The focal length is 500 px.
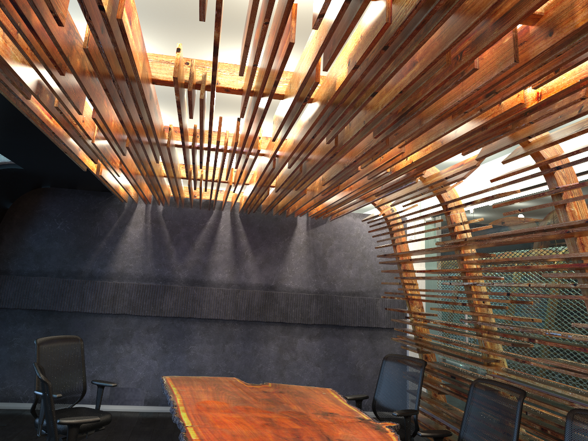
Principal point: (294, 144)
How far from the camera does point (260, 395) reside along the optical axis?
481cm

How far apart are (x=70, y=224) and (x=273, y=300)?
129 inches

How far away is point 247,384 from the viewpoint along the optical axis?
5.32 meters

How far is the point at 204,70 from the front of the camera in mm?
3151

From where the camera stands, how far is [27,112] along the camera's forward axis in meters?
3.64

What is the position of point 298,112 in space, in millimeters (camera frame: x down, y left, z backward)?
(-207, -27, -3184)

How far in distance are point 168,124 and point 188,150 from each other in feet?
3.80

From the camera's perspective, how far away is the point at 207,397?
4.60m

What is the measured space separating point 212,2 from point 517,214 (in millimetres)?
4573

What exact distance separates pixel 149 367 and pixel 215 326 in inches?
42.6

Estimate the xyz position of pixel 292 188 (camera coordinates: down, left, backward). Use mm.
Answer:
(485, 16, -5670)

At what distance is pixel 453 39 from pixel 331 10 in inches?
21.7

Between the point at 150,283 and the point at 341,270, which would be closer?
the point at 150,283

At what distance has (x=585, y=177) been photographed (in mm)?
4966

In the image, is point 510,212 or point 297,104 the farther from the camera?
point 510,212

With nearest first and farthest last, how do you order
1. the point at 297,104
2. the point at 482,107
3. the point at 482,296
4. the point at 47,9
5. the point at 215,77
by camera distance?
the point at 47,9, the point at 215,77, the point at 482,107, the point at 297,104, the point at 482,296

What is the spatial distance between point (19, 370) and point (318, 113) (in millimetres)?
6407

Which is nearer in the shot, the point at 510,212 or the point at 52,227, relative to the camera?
the point at 510,212

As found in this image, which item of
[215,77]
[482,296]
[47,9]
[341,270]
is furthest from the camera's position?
[341,270]

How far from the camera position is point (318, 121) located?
3324 millimetres

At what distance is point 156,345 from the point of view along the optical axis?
739cm

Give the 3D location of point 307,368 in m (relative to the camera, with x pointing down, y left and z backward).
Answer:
(3.41, -0.21, -7.67)

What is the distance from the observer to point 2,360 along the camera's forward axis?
6989 mm
